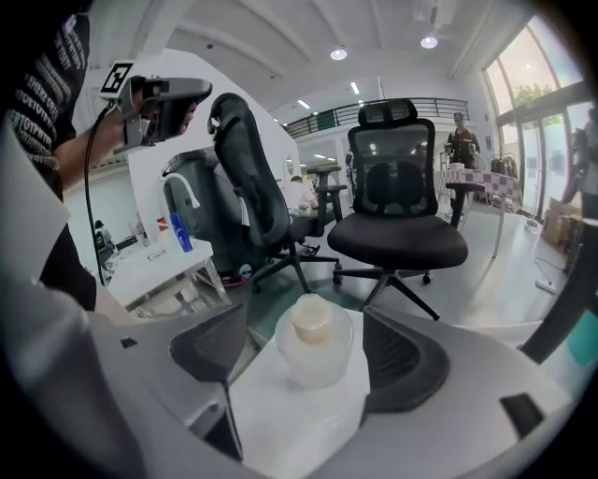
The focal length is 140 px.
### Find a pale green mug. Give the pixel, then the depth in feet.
I'd need a view that shows the pale green mug, and this one doesn't.

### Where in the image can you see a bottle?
(313,348)

